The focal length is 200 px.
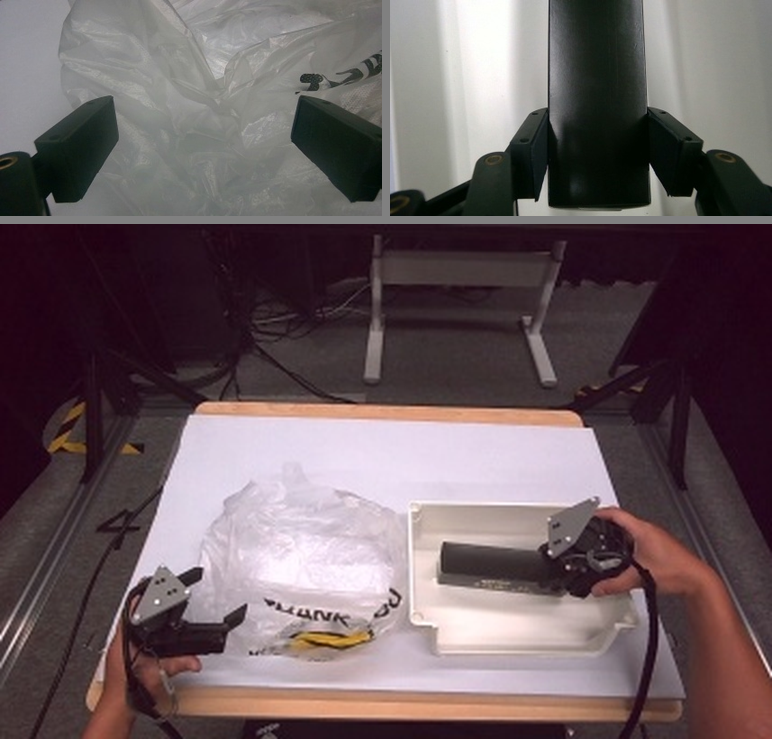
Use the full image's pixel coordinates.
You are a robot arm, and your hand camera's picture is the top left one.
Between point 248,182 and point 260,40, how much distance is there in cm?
17.5

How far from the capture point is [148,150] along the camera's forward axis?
4.75 inches

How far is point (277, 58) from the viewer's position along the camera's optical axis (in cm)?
9.3

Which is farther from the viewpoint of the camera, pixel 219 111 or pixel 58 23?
pixel 58 23

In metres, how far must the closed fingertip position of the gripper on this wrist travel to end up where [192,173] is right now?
0.037

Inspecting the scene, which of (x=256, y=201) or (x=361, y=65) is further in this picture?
(x=361, y=65)

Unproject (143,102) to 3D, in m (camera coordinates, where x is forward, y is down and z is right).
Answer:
(0.118, -0.003, -0.029)

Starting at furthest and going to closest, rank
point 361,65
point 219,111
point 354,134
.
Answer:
point 361,65 > point 219,111 > point 354,134

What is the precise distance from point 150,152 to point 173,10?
0.266 ft

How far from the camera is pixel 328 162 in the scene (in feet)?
0.234

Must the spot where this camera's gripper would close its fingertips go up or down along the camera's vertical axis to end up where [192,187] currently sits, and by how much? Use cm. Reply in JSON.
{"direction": "down", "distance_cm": 4.3}

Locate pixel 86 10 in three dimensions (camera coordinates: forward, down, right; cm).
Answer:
(12.1, -6.1, -6.5)

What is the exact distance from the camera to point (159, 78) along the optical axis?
0.132 m

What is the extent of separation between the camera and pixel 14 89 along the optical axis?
182 mm

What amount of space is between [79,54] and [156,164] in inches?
3.27

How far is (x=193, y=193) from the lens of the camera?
4.24 inches

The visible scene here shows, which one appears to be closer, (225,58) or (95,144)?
(95,144)

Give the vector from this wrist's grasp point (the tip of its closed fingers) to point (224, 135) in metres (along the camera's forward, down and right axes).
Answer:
(0.010, 0.015, 0.011)

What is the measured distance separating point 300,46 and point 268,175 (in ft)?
0.235

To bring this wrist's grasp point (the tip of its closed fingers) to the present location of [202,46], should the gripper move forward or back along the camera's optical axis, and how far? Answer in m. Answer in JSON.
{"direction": "forward", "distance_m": 0.105}

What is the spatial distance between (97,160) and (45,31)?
254 millimetres

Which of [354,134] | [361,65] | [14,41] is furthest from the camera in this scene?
[14,41]

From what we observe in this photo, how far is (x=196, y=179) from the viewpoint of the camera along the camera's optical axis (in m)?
0.112

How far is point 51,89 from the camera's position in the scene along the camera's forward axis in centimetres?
18.4

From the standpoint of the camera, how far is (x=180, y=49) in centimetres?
9.5

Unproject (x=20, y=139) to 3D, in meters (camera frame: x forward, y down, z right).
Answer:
(0.152, 0.025, -0.134)
